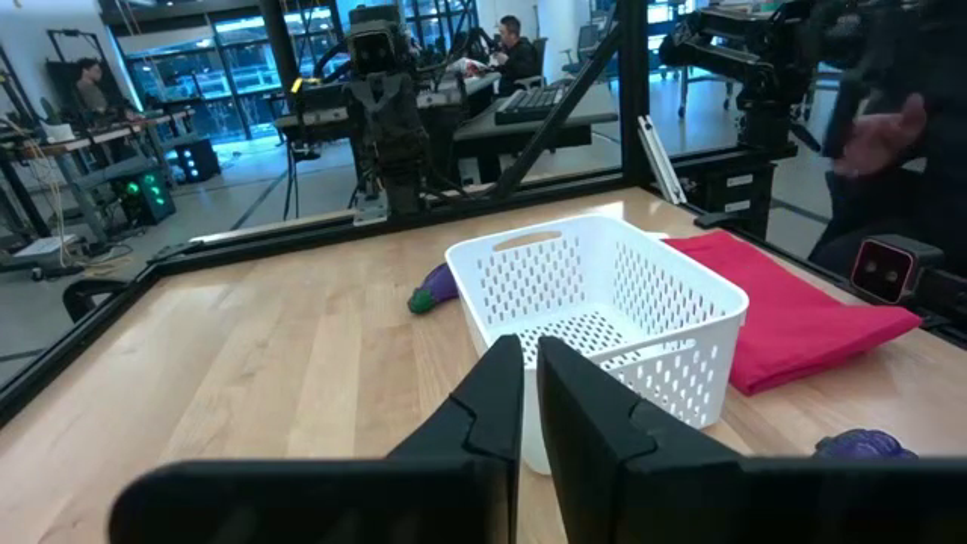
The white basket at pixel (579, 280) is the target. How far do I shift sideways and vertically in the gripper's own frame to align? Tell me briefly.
Move 7.2 cm to the right and 9.9 cm down.
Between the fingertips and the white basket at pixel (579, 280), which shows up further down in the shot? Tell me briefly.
The fingertips are further down in the shot.
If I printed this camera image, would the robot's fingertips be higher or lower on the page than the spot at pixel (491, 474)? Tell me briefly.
The robot's fingertips are higher in the camera image.
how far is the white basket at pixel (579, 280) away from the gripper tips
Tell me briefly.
Something like 34.2 cm.
